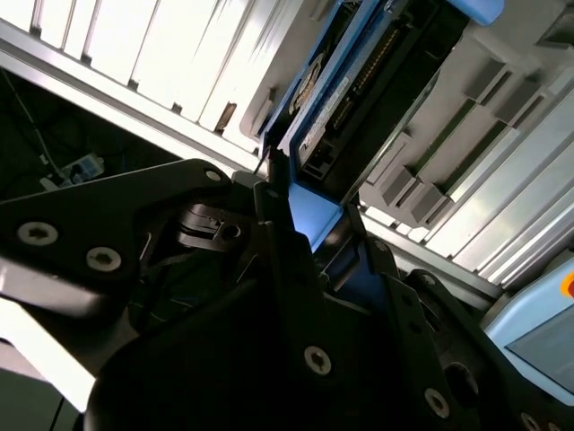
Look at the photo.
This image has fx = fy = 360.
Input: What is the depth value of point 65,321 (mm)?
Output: 64 mm
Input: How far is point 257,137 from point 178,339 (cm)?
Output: 26.5 cm
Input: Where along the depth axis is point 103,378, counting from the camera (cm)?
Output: 5.4 cm
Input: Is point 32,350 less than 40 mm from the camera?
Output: no
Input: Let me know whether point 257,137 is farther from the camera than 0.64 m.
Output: no
